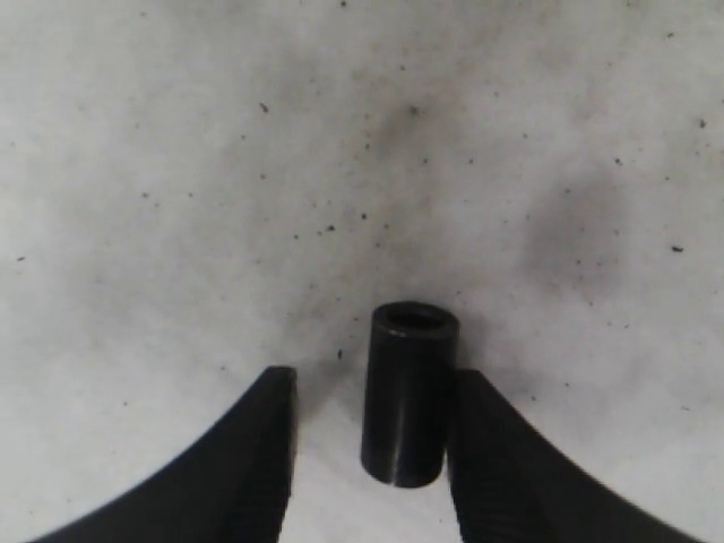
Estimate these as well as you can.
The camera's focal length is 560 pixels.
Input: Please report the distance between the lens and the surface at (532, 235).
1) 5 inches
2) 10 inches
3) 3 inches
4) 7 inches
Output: 1
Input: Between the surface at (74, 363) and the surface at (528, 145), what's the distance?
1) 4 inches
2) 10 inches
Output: 1
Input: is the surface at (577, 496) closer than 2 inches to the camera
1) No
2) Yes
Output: 1
